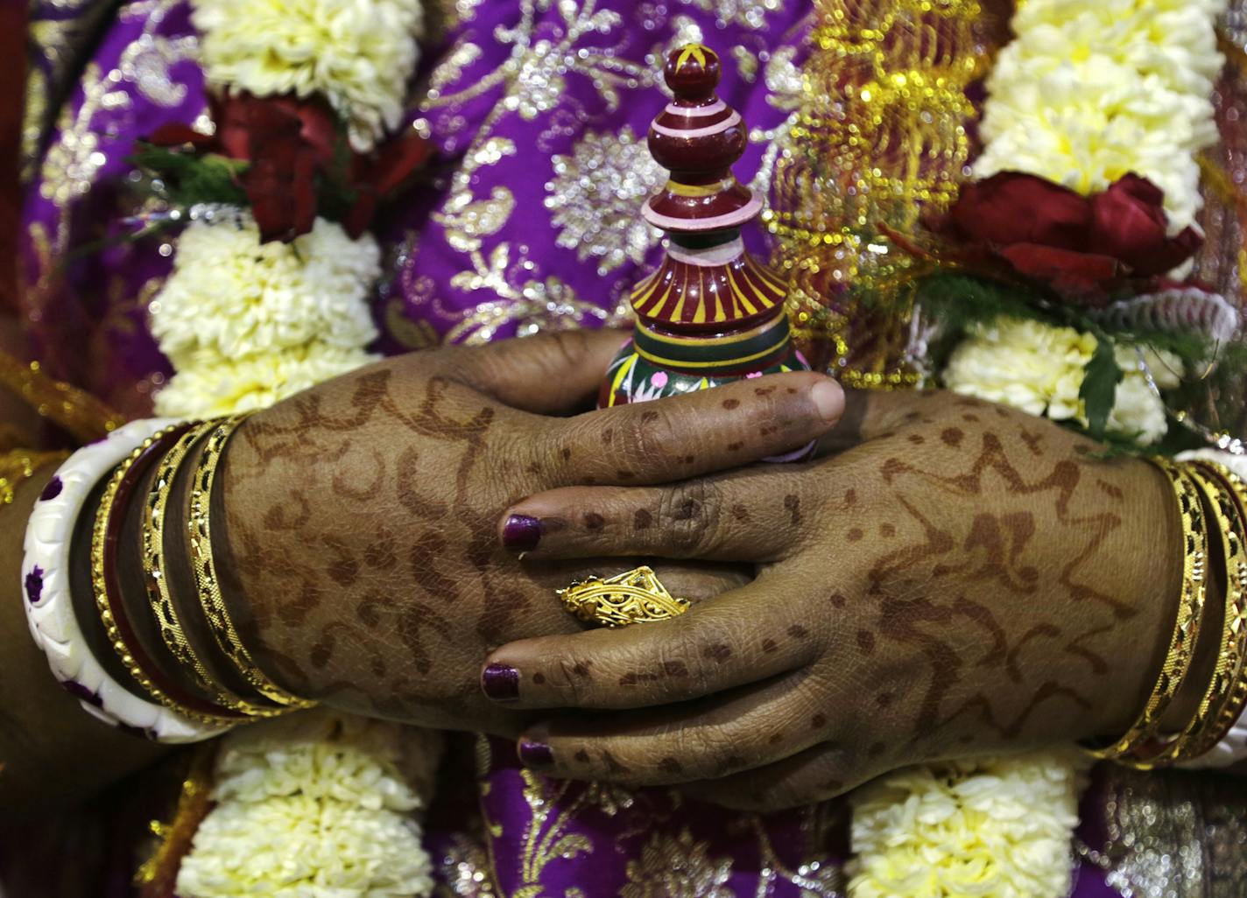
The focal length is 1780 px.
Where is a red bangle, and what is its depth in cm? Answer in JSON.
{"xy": [114, 588], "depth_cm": 42.1}
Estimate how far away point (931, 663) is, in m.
0.410
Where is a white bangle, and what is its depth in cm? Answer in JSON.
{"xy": [59, 598], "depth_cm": 41.7}
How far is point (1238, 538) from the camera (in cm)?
41.2
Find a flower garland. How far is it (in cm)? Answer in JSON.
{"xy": [1059, 375], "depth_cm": 44.3}
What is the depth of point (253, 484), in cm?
42.7
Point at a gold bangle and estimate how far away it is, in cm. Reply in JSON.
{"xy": [118, 614], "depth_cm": 42.1}
